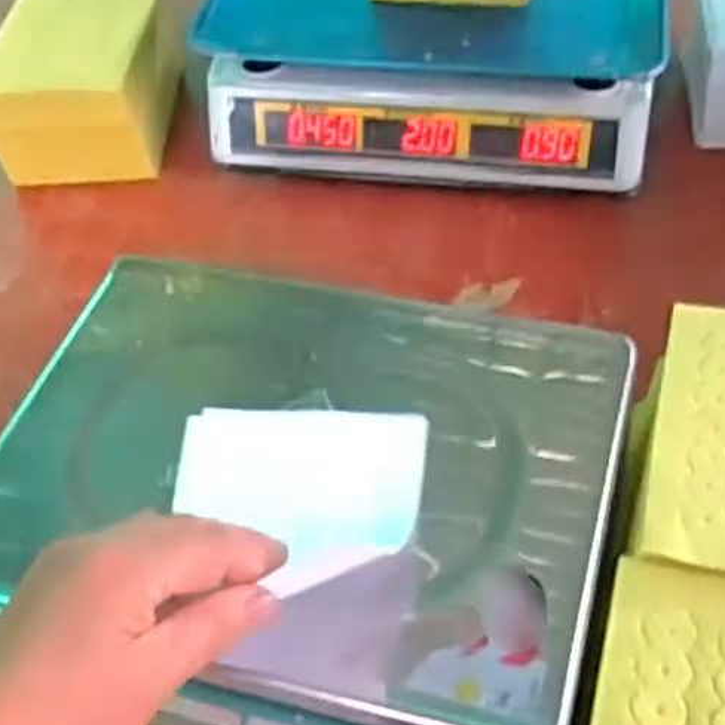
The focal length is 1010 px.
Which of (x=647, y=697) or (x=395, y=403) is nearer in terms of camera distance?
(x=647, y=697)

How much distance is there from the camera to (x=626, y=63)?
696 millimetres

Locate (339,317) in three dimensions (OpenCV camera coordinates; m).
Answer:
(-0.012, -0.024, 0.546)

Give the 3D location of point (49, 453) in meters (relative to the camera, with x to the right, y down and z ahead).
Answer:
(-0.153, 0.045, 0.492)

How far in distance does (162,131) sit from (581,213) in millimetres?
343

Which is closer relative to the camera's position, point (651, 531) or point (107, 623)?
point (107, 623)

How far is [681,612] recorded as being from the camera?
418mm

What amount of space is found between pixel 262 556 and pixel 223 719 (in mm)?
90

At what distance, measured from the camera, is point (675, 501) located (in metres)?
0.450

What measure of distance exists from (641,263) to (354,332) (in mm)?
260

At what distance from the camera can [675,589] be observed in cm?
42.4

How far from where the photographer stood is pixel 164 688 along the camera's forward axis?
0.341 m

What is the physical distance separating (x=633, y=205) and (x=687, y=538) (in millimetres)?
362

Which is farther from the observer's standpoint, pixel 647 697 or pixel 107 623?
pixel 647 697

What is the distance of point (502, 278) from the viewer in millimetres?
708

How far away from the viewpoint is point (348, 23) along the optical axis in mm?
745

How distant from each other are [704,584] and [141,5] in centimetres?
62.2

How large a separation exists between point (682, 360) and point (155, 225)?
1.363 feet

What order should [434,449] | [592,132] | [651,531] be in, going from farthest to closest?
[592,132], [434,449], [651,531]

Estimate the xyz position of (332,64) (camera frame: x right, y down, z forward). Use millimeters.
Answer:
(-21, -209, 726)

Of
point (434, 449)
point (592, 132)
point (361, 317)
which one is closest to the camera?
point (434, 449)

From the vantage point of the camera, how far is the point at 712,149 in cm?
77.6

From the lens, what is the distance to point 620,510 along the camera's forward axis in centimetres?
45.2
